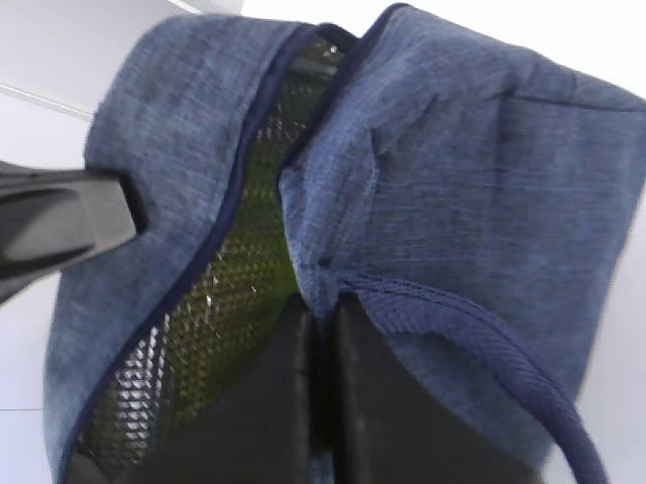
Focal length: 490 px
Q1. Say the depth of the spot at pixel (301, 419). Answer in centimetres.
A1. 7.0 cm

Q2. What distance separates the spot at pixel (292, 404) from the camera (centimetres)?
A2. 7.3 cm

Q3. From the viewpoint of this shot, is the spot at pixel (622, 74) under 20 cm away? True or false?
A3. False

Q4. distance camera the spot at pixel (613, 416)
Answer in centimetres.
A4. 25.9 cm

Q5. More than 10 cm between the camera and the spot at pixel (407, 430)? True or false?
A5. False

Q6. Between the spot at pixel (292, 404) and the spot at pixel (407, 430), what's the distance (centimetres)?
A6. 1.7 cm

